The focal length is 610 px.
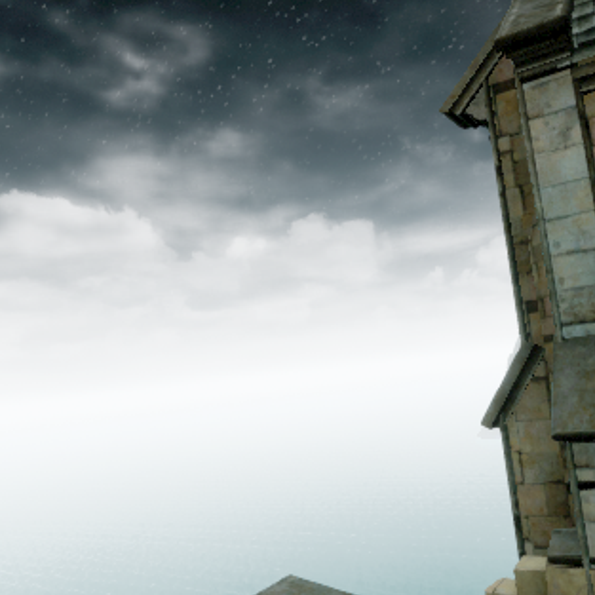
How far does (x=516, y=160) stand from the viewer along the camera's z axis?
852 centimetres

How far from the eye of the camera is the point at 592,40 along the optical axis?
279 inches

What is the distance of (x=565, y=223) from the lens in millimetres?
7237

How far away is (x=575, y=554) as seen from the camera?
6668 mm

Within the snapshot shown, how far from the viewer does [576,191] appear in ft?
23.5

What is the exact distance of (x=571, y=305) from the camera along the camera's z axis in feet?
23.5

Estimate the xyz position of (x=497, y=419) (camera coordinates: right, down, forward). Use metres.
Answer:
(2.91, 1.73, 8.52)

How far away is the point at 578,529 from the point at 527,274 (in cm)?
343

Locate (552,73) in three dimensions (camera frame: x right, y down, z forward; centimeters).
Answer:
(332, -292, 735)

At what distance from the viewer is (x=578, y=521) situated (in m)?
6.59

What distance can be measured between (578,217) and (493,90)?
109 inches

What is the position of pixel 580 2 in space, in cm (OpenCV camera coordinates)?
(401, -417, 787)

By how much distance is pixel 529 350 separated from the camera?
8.23 metres

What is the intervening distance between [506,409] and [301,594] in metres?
5.14

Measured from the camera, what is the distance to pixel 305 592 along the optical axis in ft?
14.2
